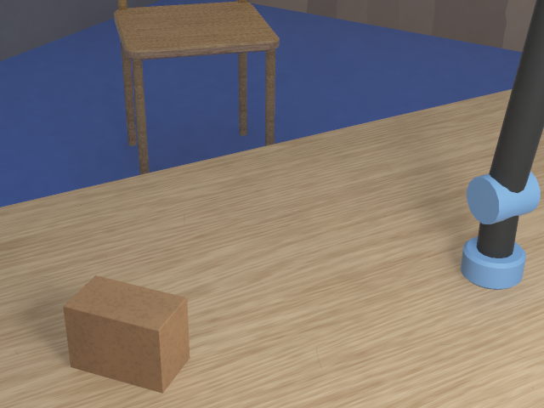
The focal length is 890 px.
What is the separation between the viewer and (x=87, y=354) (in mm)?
858

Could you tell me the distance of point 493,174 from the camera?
95.6 cm

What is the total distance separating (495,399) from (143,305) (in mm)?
345

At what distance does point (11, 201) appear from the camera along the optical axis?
261.3 cm

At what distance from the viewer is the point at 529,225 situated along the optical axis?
1132 millimetres

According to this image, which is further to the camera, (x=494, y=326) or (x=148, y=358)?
(x=494, y=326)

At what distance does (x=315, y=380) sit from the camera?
0.863 meters

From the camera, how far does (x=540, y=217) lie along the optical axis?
1151mm

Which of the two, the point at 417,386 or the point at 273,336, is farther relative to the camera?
the point at 273,336

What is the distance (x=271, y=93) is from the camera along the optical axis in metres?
2.577

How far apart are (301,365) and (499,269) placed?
0.262 meters

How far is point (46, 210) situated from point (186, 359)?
1.225 feet

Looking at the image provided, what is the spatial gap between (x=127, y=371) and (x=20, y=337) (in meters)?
0.143

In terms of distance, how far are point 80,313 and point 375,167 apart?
57.0 cm

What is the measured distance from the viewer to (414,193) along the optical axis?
1.206 meters

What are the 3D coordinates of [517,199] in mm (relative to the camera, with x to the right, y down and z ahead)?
(264, -5, 956)

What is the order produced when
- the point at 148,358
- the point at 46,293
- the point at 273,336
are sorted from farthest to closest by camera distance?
1. the point at 46,293
2. the point at 273,336
3. the point at 148,358

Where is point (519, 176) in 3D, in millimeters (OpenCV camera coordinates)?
(263, -29, 942)

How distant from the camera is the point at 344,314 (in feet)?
3.148

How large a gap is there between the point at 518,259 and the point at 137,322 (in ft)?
1.447

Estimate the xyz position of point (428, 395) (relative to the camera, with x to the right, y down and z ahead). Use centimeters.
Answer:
(14.9, 18.3, 84.5)

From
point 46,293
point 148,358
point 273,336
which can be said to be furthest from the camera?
point 46,293

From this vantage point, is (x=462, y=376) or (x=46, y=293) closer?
(x=462, y=376)
